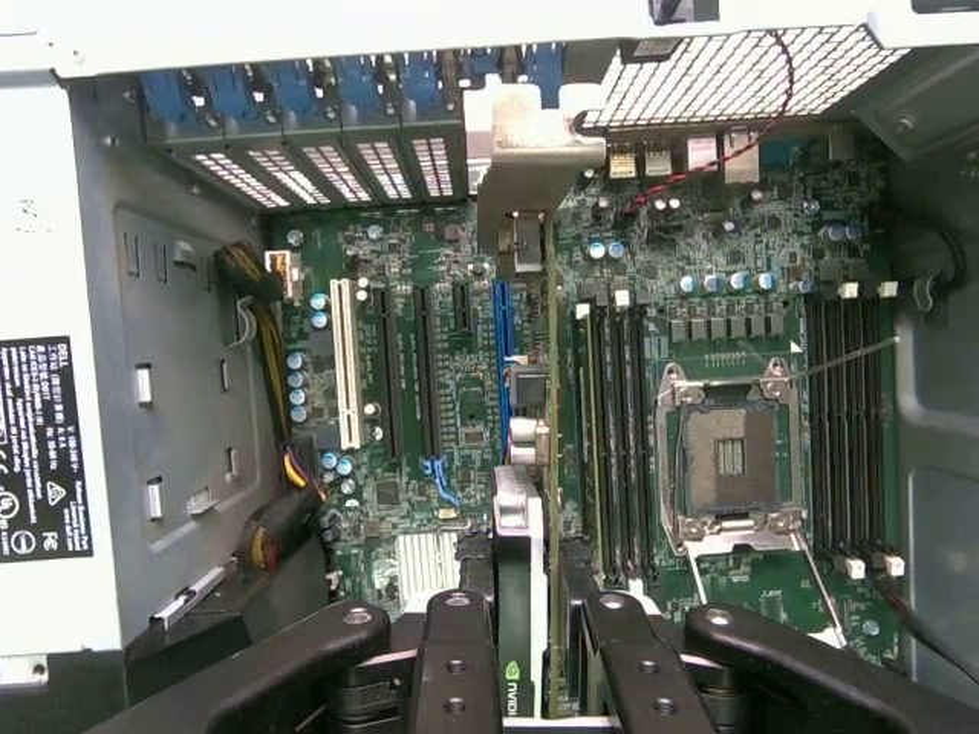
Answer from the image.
<question>A tight bounding box around the open processor socket must grow to also include the gpu. Which side edge has to be pushed outward, the right or left one?</question>
<answer>left</answer>
<question>If the wrist camera were aimed at the gpu, which way should it pan to aim at the open processor socket, left or right?</question>
<answer>right</answer>
<question>If the lens is focused on the gpu, should I tell the photographer to turn the focus farther or nearer to sharpen the open processor socket?</question>
<answer>farther</answer>
<question>Should the photographer's focus distance for the open processor socket be set nearer or farther compared with that for the gpu?</question>
<answer>farther</answer>
